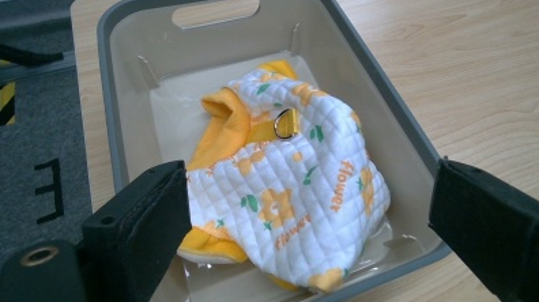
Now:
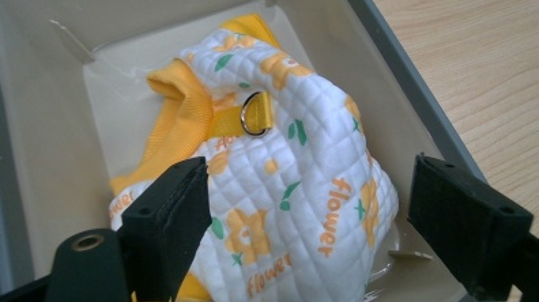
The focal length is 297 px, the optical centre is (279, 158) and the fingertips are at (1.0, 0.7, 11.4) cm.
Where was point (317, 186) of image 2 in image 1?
[330, 166]
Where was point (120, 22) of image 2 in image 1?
[183, 60]
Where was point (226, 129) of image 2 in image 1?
[262, 136]
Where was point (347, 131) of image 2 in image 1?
[352, 132]
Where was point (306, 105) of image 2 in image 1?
[324, 115]
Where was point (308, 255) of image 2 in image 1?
[323, 212]
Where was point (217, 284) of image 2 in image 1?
[251, 244]
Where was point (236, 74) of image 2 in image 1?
[272, 96]
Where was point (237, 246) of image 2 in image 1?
[268, 216]
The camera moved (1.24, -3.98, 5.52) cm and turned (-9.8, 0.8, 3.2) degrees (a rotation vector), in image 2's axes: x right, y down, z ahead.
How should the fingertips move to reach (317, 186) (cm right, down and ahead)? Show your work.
Match in image 1: (330, 166)
Lens distortion: small
Without the rotation = (330, 166) rotated by (9.8, -0.8, -3.2) degrees = (325, 112)
Disparity in y = 112 − 186 = -74 px
Pixels from centre = 112 − 158 = -46 px
Depth = (focal length × move down − pixels from centre × move ahead) ÷ disparity = (297 × (-3.98) − (-46) × 5.52) ÷ (-74) = (-1182.06 − (-253.92)) ÷ (-74) = -928.14 ÷ (-74) = 12.5 cm
Right of the camera = (x − centre x) × depth ÷ focal length = (317 − 279) × 12.5 ÷ 297 = 1.6 cm
Down from the camera = (y − centre y) × depth ÷ focal length = (186 − 158) × 12.5 ÷ 297 = 1.2 cm
From the fingertips = (right, down, depth) − fingertips = (1.6, 1.2, 12.5) − (1.0, 0.7, 11.4) = (0.6, 0.5, 1.1) cm
Between the fingers? maybe
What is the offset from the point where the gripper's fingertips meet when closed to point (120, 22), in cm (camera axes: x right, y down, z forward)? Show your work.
Match in image 1: (183, 60)
Lens distortion: small
Without the rotation = (183, 60) rotated by (9.8, -0.8, -3.2) degrees = (164, 5)
Disparity in x = 164 − 120 = 44 px
Pixels from centre = 164 − 279 = -115 px
Depth = (focal length × move right − pixels from centre × move ahead) ÷ disparity = (297 × 1.24 − (-115) × 5.52) ÷ 44 = (368.28 − (-634.8)) ÷ 44 = 1003.08 ÷ 44 = 22.8 cm
Right of the camera ≈ -12.4 cm
Down from the camera ≈ -10.5 cm
From the fingertips = (right, down, depth) − fingertips = (-12.4, -10.5, 22.8) − (1.0, 0.7, 11.4) = (-13.4, -11.2, 11.4) cm
Between the fingers? no
